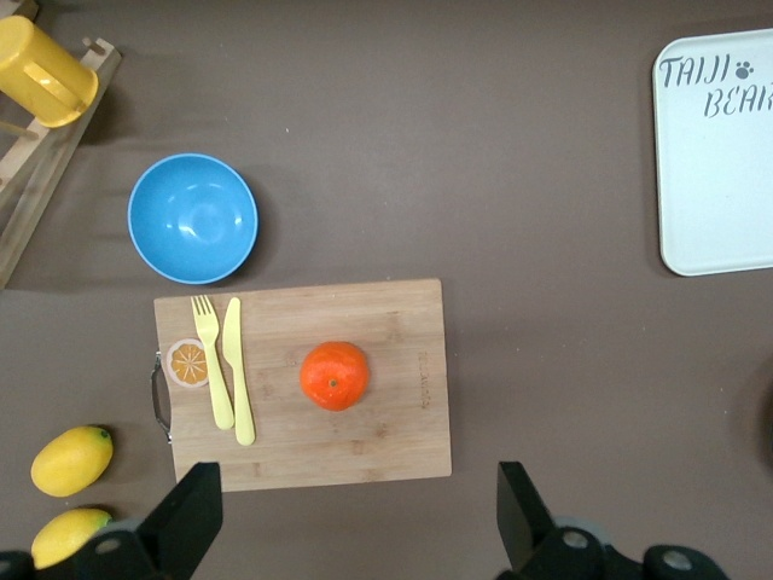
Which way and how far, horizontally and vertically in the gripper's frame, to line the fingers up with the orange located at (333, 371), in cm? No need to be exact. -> Left by 5 cm; down by 4 cm.
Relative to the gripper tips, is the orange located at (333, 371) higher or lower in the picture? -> Higher.
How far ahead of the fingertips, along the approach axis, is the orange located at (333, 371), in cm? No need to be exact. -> About 31 cm.
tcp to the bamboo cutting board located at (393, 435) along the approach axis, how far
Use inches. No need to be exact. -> About 15 in.
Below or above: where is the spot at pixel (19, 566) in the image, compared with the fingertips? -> Below.
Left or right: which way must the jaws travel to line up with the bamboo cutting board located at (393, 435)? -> Right.
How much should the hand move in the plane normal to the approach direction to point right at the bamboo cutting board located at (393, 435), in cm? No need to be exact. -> Right by 1 cm; down by 13 cm.
